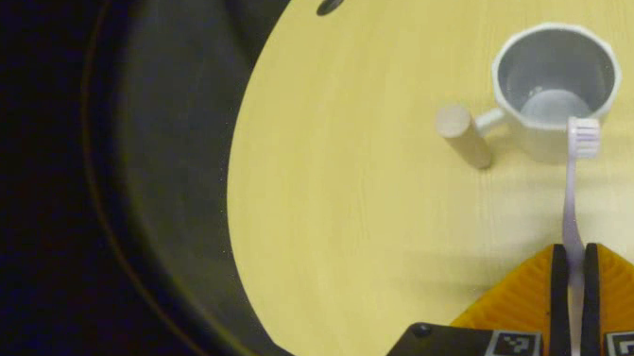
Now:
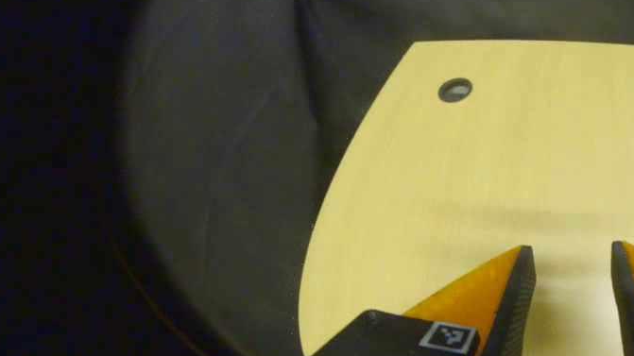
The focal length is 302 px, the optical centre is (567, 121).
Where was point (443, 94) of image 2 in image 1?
[322, 10]
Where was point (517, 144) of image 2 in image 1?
[366, 38]
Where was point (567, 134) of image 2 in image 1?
[409, 22]
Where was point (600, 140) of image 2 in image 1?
[437, 22]
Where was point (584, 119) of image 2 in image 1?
[429, 6]
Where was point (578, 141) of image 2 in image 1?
[417, 26]
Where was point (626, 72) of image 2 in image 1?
out of view
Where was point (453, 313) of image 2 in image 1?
on the gripper
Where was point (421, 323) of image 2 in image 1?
on the gripper
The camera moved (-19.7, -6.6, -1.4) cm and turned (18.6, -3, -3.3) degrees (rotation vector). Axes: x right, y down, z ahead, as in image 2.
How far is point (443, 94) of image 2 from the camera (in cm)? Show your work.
Same point in image 1: (322, 10)
Lens distortion: too large to triangulate
Depth ≈ 48.4 cm
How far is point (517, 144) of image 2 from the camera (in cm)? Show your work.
Same point in image 1: (366, 38)
Lens distortion: too large to triangulate
Depth ≈ 40.9 cm
